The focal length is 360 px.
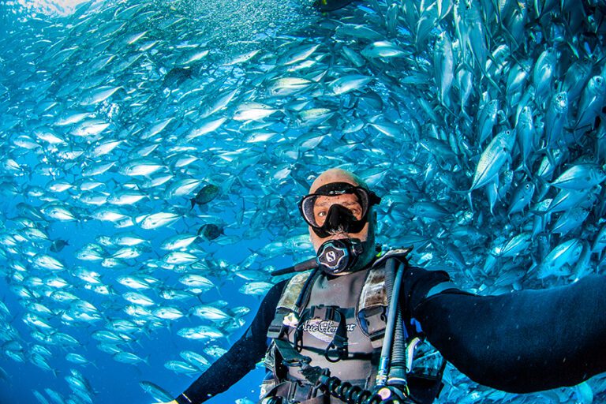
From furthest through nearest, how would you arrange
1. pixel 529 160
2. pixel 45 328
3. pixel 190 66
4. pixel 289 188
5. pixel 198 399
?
1. pixel 45 328
2. pixel 190 66
3. pixel 289 188
4. pixel 529 160
5. pixel 198 399

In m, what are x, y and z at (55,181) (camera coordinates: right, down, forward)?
(-5.45, -0.44, 8.01)

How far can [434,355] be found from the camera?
6.07 meters

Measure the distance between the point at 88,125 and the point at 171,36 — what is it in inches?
134

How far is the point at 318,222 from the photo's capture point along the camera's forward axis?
2119mm

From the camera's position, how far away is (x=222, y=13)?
8.50 metres

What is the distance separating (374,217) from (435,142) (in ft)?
9.90

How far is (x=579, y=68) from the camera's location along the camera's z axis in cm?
361

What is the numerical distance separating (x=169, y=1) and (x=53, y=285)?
24.3ft

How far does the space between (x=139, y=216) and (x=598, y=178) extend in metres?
7.49

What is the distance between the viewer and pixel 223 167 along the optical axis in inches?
432

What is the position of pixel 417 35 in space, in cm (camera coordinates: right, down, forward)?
(130, -188, 411)

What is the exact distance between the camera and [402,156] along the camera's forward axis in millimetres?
7230

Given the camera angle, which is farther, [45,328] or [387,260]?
[45,328]

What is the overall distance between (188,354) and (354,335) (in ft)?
27.4

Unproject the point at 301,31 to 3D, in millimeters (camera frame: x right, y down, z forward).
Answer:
(-26, -3734, 7941)

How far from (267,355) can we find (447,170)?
14.8 ft

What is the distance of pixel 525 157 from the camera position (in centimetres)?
373

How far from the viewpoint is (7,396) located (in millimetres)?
26594

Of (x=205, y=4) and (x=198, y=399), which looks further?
(x=205, y=4)

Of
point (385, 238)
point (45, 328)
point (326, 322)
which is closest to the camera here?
point (326, 322)

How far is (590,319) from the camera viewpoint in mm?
817

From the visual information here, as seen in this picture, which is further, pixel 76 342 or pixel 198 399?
pixel 76 342
